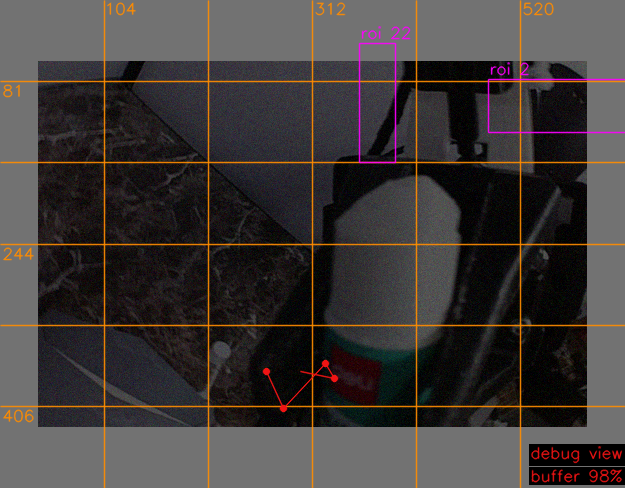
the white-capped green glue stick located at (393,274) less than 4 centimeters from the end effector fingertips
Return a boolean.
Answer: false
